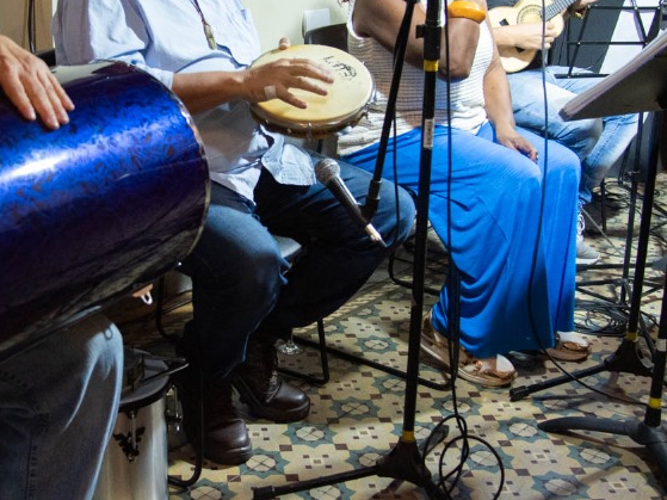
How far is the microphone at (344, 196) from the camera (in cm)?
235.3
